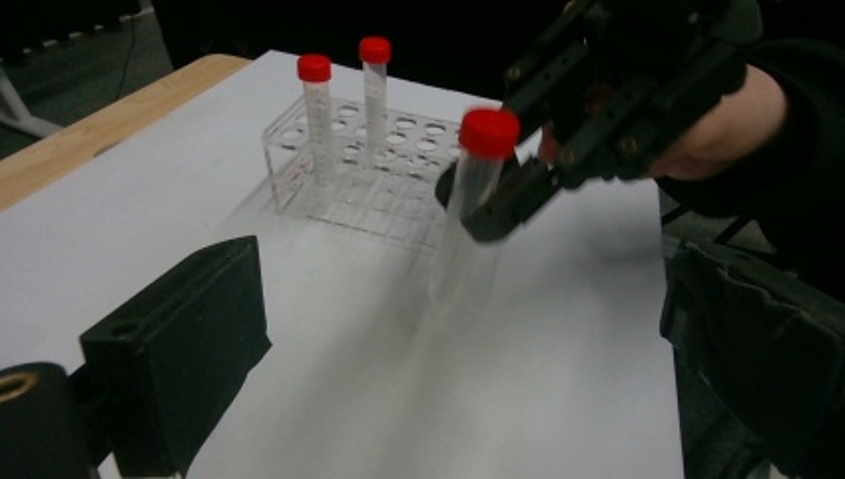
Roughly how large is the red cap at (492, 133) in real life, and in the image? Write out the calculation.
Actual size ≈ 2.1 cm
Edges: (459, 133), (517, 133)
Size in pixels = 517 − 459 = 58 px
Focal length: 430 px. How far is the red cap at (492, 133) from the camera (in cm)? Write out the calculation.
Distance = focal length × actual size / size in pixels = 430 × 2.1 / 58 = 15.6 cm
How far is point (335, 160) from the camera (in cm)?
31.2
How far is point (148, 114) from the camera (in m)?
0.483
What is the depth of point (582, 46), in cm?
18.6
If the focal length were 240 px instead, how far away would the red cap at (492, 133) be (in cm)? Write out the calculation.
Distance = focal length × actual size / size in pixels = 240 × 2.1 / 58 = 8.7 cm
